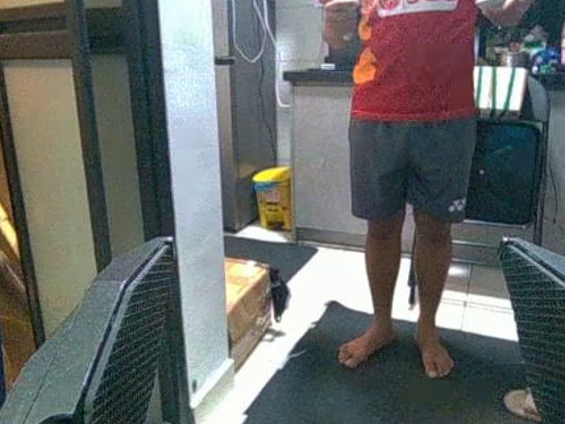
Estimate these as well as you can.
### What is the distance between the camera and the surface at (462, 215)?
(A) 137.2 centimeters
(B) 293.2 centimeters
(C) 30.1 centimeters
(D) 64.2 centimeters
(A) 137.2 centimeters

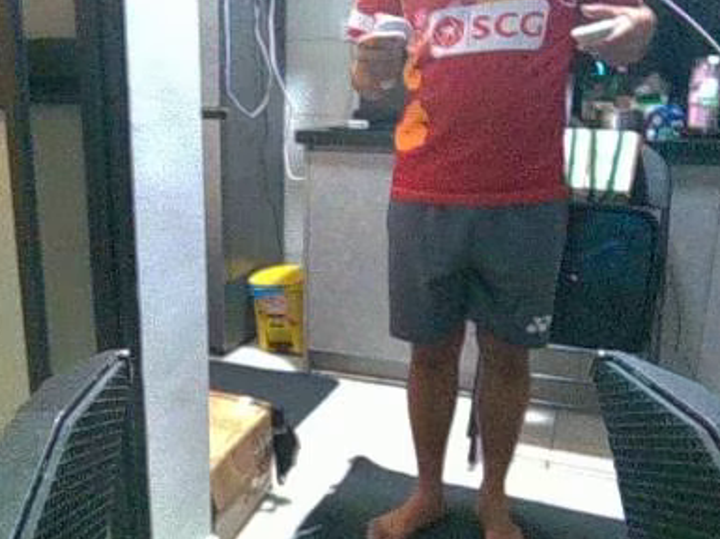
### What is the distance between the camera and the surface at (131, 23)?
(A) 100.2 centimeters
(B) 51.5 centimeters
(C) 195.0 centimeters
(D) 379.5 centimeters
(A) 100.2 centimeters

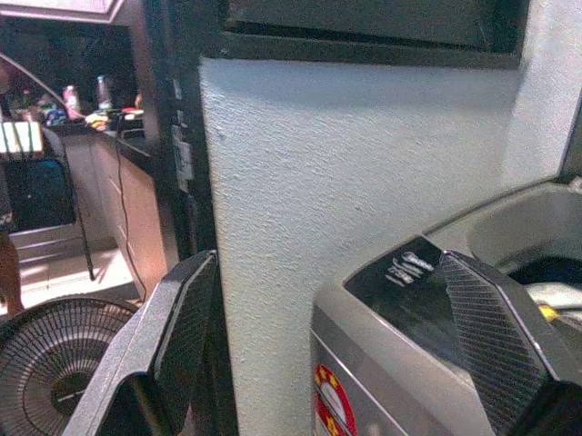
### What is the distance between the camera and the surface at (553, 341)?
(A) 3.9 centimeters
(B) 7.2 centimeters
(B) 7.2 centimeters

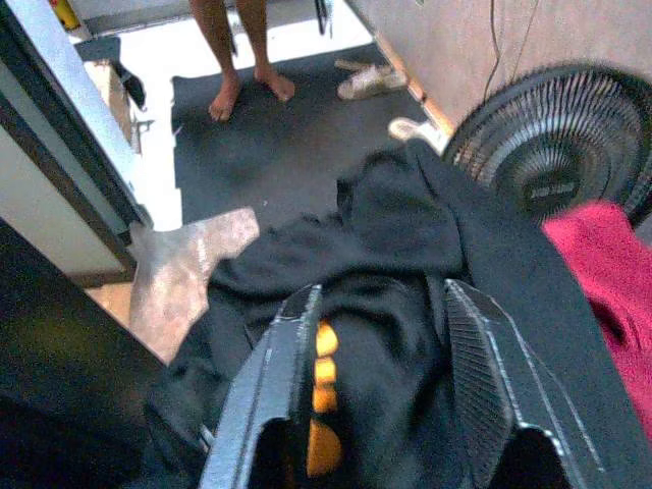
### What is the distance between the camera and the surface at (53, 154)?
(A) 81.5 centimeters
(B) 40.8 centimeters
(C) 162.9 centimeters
(A) 81.5 centimeters

